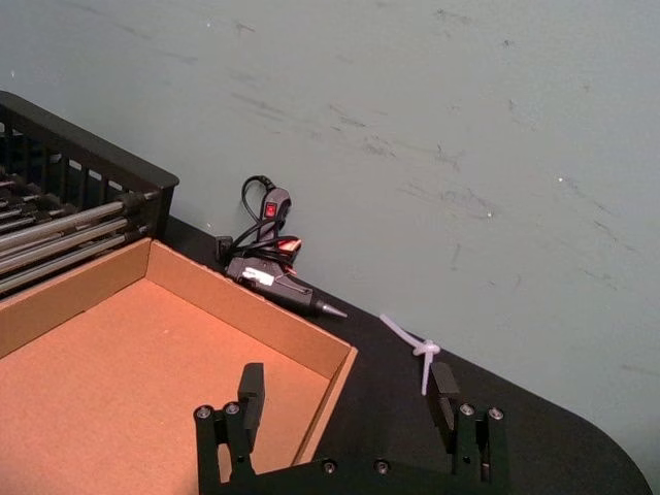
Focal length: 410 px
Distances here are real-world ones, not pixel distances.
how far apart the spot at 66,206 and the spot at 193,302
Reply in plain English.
Just about 157 millimetres.
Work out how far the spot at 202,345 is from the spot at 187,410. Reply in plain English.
Best guess: 61 millimetres.
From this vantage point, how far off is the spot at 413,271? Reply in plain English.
Roughly 407 millimetres from the viewpoint.
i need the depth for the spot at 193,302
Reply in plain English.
Approximately 353 millimetres.
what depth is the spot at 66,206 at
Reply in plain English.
I'd say 378 millimetres.
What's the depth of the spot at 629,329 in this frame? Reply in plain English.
The depth is 363 millimetres.
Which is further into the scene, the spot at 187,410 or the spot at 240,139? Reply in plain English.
The spot at 240,139 is farther.
